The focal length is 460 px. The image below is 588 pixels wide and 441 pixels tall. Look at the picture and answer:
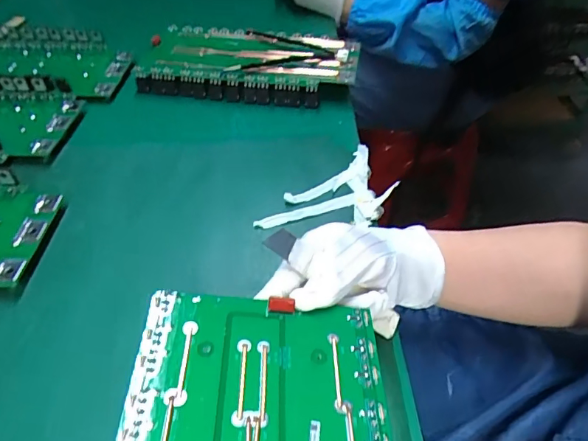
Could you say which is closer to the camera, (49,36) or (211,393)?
(211,393)

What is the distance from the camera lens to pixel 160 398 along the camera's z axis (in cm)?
23.8

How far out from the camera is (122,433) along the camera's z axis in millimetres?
223

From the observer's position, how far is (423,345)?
42.8 cm

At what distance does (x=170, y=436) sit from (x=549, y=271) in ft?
1.029

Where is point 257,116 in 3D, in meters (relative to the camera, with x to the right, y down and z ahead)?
(-0.045, -0.130, 0.570)

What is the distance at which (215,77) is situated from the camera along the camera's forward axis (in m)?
0.577

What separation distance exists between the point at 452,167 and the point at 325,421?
1096 millimetres

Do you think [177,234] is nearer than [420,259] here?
No

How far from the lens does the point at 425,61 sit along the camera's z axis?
0.800 meters

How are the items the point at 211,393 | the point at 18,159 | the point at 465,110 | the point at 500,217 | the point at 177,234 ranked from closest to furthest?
the point at 211,393, the point at 177,234, the point at 18,159, the point at 465,110, the point at 500,217

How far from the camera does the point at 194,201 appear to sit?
1.551 ft

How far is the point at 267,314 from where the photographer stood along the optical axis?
28.8 centimetres

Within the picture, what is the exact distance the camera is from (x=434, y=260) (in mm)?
346

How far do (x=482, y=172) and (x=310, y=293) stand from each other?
4.835 feet

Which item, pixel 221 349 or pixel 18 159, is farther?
pixel 18 159

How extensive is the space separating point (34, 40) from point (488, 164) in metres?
1.400

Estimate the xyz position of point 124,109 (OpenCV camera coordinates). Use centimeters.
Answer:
(-20.8, -13.6, 56.2)

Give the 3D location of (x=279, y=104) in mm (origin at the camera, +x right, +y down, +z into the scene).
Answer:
(-18, -149, 587)

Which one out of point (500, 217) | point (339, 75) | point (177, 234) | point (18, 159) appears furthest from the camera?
point (500, 217)

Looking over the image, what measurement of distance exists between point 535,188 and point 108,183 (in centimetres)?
162.6

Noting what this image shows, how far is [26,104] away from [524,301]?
60.1cm

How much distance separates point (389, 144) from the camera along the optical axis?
39.44 inches
